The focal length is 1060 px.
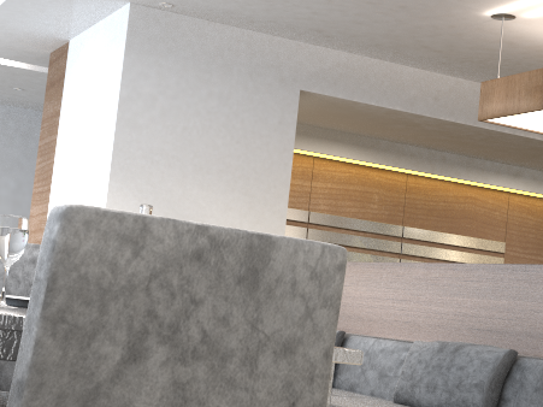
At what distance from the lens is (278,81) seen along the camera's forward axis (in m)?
7.06

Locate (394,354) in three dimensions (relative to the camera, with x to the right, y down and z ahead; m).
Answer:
(0.57, 0.71, 5.07)

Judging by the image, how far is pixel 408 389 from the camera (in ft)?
15.3

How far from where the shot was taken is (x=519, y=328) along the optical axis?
15.1 ft

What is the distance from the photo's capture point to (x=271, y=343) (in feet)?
4.03

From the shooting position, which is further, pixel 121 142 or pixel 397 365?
pixel 121 142

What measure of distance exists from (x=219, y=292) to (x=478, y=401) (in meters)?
3.30

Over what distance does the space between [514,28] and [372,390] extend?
2488 millimetres

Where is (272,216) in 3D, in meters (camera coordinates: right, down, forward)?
(0.00, 0.08, 6.99)

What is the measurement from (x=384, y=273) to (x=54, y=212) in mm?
4538

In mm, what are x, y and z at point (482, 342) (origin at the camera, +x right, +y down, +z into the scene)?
(927, 616, 4799)

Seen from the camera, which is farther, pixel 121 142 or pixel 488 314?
pixel 121 142

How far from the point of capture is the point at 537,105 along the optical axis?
5.74 meters

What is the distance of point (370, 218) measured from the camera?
887cm

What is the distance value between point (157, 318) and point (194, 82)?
570cm

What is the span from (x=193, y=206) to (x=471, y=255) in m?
3.42

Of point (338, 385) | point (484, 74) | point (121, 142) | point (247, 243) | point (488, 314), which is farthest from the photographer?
point (484, 74)

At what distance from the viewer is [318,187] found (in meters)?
8.65

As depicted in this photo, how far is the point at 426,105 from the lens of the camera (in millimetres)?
7599

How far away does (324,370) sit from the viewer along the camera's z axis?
127 centimetres

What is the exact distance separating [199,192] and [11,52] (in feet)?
8.17

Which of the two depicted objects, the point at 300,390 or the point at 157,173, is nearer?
the point at 300,390

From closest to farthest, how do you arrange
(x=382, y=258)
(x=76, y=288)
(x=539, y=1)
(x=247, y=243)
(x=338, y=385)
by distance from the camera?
(x=76, y=288)
(x=247, y=243)
(x=338, y=385)
(x=539, y=1)
(x=382, y=258)
